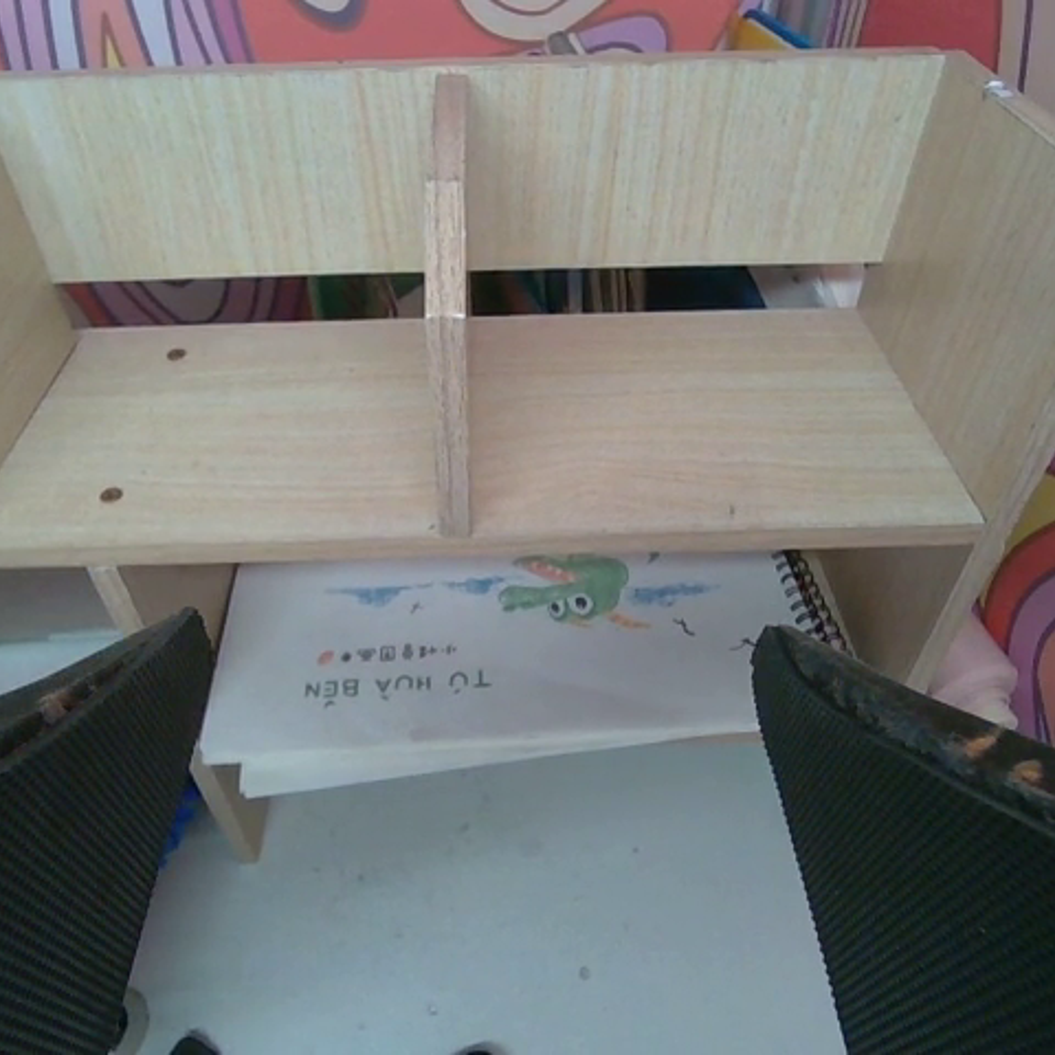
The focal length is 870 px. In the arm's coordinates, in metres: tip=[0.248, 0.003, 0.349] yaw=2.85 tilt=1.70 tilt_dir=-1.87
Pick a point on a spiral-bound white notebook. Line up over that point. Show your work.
Spiral-bound white notebook: pixel (372, 669)
Spot straight below the gripper: (494, 894)
Offset right in the image ≈ -0.060 m
Offset up in the image ≈ 0.156 m
Image right, in the arm's axes = (cos(yaw), sin(yaw)) = (cos(2.85), sin(2.85)) = (-0.958, 0.287)
Image up, in the arm's axes = (-sin(yaw), cos(yaw)) = (-0.287, -0.958)
Move = offset right × image right + offset up × image up = -0.060 × (-0.958, 0.287) + 0.156 × (-0.287, -0.958) = (0.013, -0.167) m
Target = tip + move = (0.248, 0.003) + (0.013, -0.167) = (0.261, -0.164) m
Distance to move = √(0.013² + (-0.167)²) = 0.168 m
Lined up already (within 0.02 m)? 0.168 ≥ 0.02, so no
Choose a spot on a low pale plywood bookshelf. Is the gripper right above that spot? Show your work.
Low pale plywood bookshelf: pixel (880, 434)
Spot straight below the gripper: (494, 894)
Offset right in the image ≈ 0.150 m
Offset up in the image ≈ 0.179 m
Image right, in the arm's axes = (cos(yaw), sin(yaw)) = (cos(2.85), sin(2.85)) = (-0.958, 0.287)
Image up, in the arm's axes = (-sin(yaw), cos(yaw)) = (-0.287, -0.958)
Move = offset right × image right + offset up × image up = 0.150 × (-0.958, 0.287) + 0.179 × (-0.287, -0.958) = (-0.195, -0.128) m
Target = tip + move = (0.248, 0.003) + (-0.195, -0.128) = (0.053, -0.125) m
Distance to move = √((-0.195)² + (-0.128)²) = 0.233 m
Lined up (within 0.02 m)? 0.233 ≥ 0.02, so no
